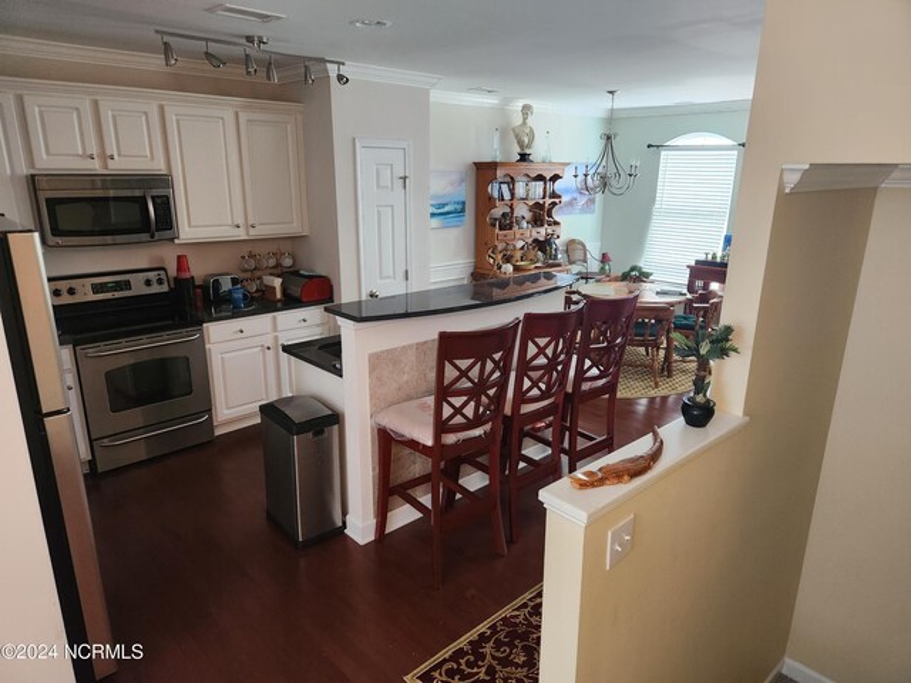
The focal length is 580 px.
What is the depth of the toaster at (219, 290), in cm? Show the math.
Edges: (202, 284), (240, 284)
True size ≈ 28.2 cm
Apparent size = 240 − 202 = 38 px
Distance = focal length × true size / apparent size = 580 × 28.2 / 38 = 430.4 cm
